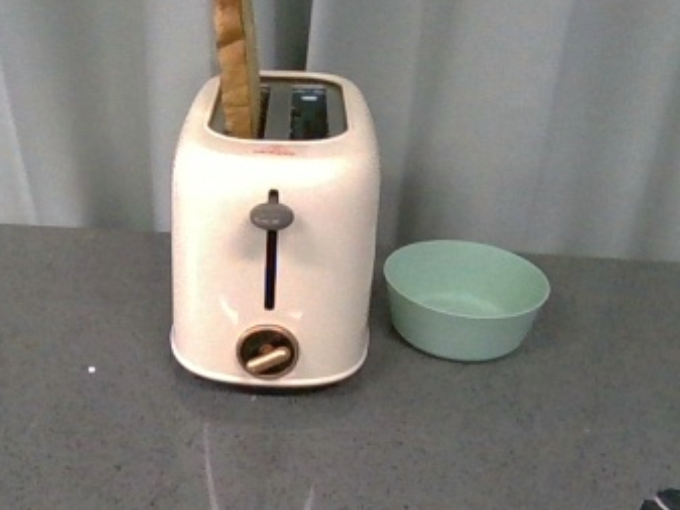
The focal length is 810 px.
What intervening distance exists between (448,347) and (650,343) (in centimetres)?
16.9

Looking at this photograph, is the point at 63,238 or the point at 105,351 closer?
the point at 105,351

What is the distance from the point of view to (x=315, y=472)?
469mm

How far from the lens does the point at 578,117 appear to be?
0.728 metres

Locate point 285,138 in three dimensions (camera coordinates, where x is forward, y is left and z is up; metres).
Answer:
(0.515, 0.035, 0.072)

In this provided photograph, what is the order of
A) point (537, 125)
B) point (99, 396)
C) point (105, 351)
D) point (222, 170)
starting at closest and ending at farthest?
point (222, 170), point (99, 396), point (105, 351), point (537, 125)

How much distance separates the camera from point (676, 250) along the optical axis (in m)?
0.783

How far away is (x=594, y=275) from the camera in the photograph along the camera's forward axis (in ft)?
2.459

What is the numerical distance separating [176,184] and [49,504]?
201 mm

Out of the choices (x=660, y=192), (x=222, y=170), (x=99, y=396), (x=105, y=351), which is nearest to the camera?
(x=222, y=170)

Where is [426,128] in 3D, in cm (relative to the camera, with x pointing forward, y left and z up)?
(72.2, -7.2, 10.7)

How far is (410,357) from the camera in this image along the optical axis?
1.955 ft

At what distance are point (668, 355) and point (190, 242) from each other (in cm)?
37.1

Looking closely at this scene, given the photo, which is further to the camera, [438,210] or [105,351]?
[438,210]

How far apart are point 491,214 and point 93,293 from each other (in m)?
0.357

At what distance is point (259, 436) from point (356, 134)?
7.81 inches

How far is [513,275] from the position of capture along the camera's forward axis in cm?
65.8

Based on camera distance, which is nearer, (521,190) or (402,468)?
(402,468)

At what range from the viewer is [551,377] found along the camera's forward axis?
1.921ft

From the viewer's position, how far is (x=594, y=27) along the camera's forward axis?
69.1cm

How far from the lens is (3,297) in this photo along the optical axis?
2.085ft

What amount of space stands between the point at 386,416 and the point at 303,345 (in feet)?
0.247

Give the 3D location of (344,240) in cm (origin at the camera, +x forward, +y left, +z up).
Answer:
(48.5, -0.1, 0.8)
